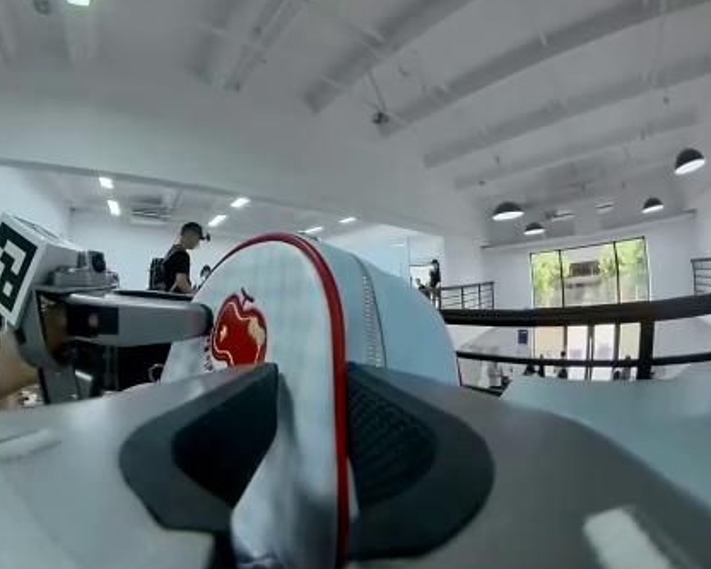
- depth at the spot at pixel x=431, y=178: 553.5cm.
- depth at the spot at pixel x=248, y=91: 249.1cm.
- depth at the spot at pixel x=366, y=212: 416.6cm.
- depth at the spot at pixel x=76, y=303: 13.1cm.
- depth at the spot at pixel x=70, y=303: 12.9cm.
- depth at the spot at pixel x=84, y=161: 144.3cm.
